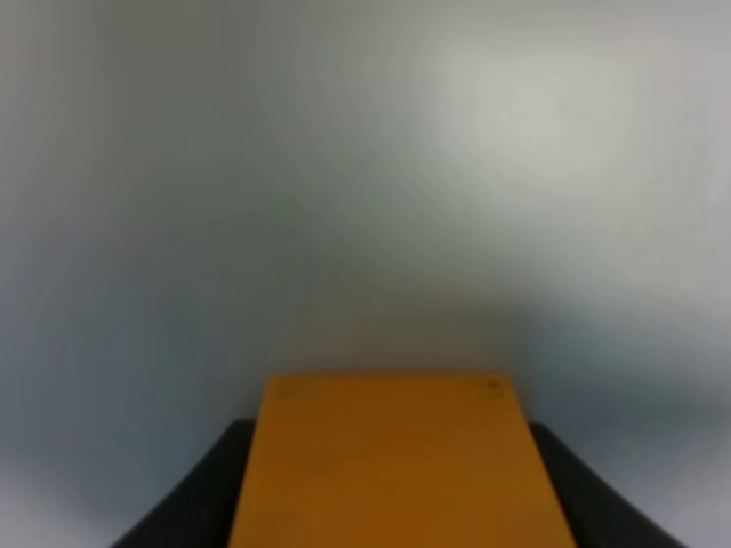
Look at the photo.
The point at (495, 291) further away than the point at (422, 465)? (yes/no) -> Yes
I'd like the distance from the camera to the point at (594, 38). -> 0.095 meters
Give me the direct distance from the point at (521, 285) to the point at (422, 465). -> 0.035 meters
